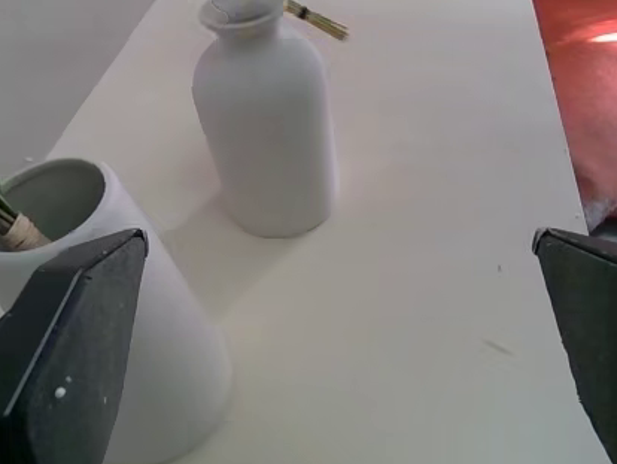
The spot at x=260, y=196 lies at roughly 34.5 centimetres from the camera.
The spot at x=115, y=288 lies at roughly 8.6 centimetres from the camera.
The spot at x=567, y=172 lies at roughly 37.6 centimetres from the camera.
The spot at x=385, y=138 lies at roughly 42.3 centimetres from the camera.
